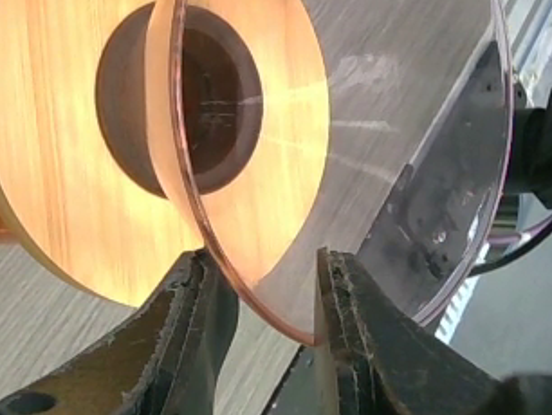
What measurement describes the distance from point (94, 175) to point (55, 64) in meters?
0.030

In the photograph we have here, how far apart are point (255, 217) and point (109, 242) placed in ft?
0.129

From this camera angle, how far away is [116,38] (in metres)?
0.188

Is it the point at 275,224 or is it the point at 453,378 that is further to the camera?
the point at 275,224

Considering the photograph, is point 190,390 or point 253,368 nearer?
point 190,390

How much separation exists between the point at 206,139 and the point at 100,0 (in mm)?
46

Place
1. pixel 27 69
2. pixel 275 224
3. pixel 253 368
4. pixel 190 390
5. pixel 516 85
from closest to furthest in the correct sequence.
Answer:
1. pixel 190 390
2. pixel 27 69
3. pixel 275 224
4. pixel 253 368
5. pixel 516 85

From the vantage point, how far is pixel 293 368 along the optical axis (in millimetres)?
433

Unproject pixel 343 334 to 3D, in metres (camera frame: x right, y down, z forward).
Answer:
(0.009, 0.017, 0.098)

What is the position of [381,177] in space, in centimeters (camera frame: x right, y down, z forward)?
(3.0, -0.9, 20.2)

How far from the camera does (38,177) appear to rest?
174 millimetres

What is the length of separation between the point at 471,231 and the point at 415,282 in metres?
0.021

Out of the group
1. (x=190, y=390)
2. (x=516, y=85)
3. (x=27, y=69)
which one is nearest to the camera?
(x=190, y=390)

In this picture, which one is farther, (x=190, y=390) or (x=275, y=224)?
(x=275, y=224)

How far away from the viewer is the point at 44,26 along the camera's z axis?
174mm

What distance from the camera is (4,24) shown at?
0.549 ft

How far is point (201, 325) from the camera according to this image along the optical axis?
0.109m

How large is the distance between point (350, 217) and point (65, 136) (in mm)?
80

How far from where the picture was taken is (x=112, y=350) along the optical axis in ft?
0.299

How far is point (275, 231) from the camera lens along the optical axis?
0.643ft

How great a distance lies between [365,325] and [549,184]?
15.51 inches

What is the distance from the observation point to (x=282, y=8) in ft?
0.610

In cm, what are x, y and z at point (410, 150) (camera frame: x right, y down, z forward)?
(3.8, -1.6, 20.1)
